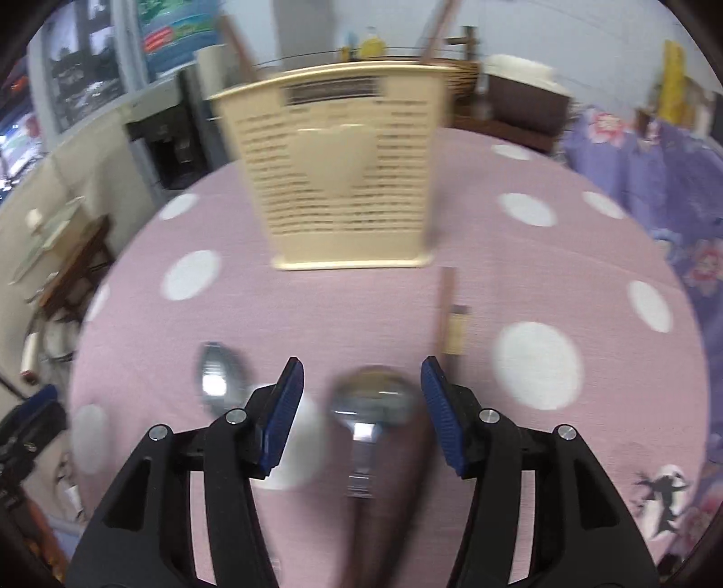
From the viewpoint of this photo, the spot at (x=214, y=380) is 16cm away.
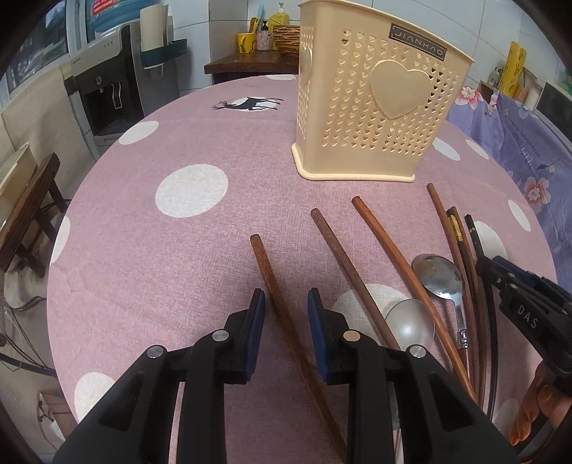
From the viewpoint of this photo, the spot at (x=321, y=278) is 14cm away.
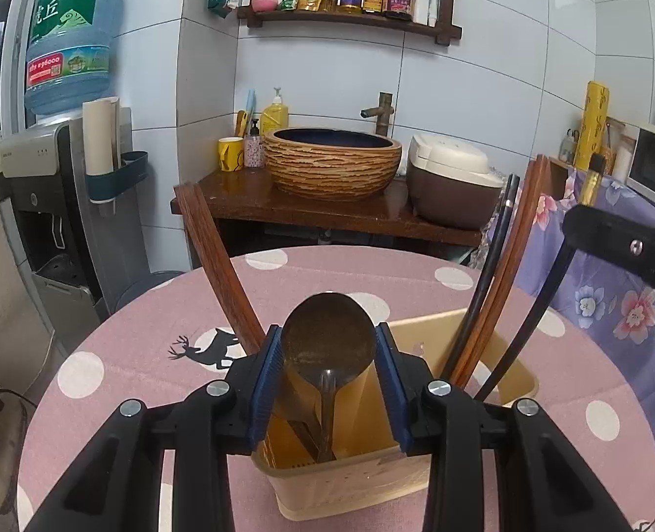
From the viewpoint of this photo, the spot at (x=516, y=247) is 15cm away.
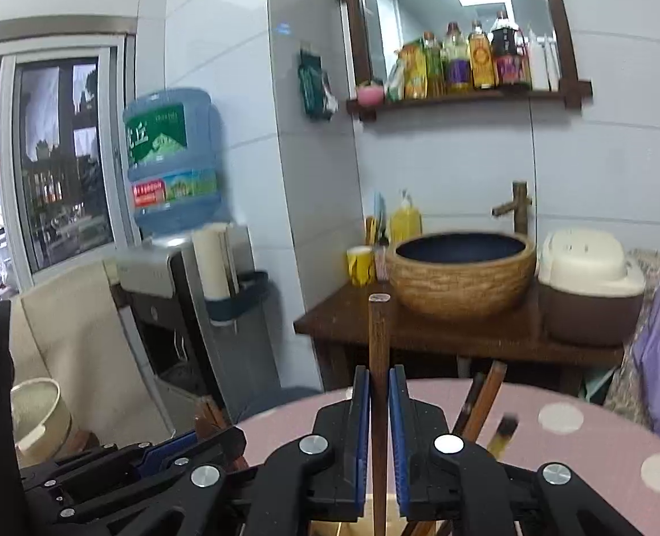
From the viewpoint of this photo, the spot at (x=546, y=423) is 39cm away.
